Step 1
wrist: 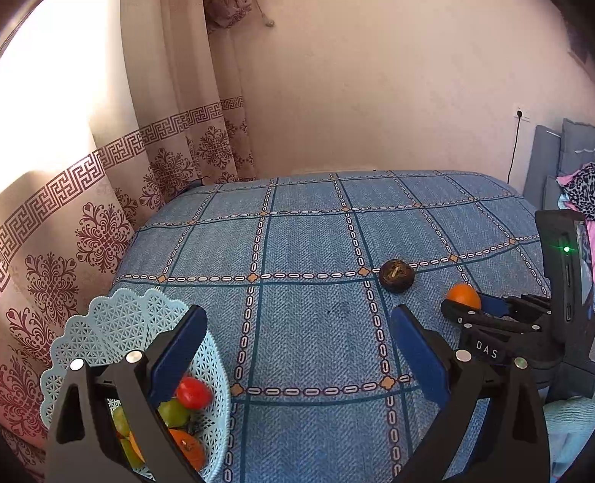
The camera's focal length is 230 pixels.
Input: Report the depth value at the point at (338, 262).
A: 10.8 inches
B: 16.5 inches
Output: A
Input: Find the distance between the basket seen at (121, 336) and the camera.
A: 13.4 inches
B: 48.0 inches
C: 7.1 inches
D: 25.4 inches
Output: C
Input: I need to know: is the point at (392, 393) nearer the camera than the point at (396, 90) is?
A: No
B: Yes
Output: B
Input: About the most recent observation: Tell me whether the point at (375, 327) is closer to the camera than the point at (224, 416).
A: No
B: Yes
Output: A
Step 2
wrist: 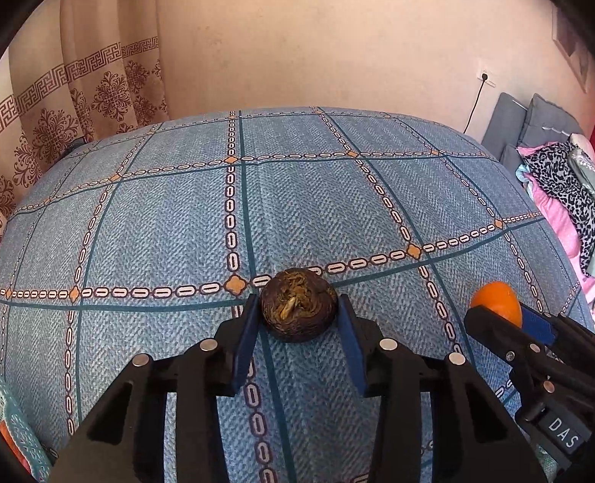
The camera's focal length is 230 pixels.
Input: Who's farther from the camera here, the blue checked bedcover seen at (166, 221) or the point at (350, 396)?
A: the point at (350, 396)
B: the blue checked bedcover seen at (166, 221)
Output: B
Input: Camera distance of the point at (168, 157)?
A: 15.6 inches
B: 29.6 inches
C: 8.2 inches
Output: C
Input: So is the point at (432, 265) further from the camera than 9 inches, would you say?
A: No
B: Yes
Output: A
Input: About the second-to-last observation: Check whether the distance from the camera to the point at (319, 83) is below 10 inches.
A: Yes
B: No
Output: B
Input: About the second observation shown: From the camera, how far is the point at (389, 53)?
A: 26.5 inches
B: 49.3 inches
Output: A
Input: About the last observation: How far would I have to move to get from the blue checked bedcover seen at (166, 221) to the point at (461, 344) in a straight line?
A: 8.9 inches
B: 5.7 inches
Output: A
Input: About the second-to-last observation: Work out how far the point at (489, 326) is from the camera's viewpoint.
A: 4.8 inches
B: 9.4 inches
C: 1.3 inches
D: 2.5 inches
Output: A
